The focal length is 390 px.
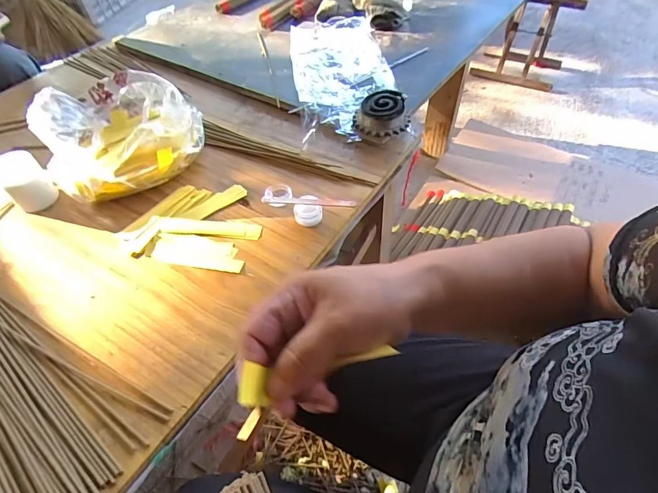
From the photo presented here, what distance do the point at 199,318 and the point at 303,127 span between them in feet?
1.179

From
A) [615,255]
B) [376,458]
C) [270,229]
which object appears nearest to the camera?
[615,255]

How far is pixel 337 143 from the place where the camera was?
607mm

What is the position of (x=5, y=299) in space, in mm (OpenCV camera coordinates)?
(-380, 62, 454)

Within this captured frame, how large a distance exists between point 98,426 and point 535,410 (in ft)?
1.214

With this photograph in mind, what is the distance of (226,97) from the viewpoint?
0.720 m

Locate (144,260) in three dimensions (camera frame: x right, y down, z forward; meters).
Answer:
(-0.231, 0.018, 0.486)

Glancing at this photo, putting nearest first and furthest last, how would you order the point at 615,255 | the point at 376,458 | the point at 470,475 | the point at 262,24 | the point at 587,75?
the point at 470,475
the point at 615,255
the point at 376,458
the point at 262,24
the point at 587,75

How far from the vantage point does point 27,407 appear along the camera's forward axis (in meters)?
0.373

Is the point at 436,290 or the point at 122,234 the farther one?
the point at 122,234

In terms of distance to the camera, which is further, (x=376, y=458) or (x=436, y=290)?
(x=376, y=458)

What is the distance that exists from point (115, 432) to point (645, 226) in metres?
0.457

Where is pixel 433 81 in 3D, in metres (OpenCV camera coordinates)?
(0.184, -0.290, 0.679)

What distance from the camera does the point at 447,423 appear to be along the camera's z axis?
0.377 meters

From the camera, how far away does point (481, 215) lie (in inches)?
36.64

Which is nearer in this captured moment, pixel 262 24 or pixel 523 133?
pixel 262 24

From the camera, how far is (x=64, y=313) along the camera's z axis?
1.441ft

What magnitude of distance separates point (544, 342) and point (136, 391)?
364 millimetres

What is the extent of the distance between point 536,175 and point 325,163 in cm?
82.4

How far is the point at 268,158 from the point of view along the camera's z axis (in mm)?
597

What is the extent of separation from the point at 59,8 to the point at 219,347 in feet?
7.074

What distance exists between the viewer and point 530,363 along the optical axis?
0.236 m

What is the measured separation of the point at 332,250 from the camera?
0.508 metres
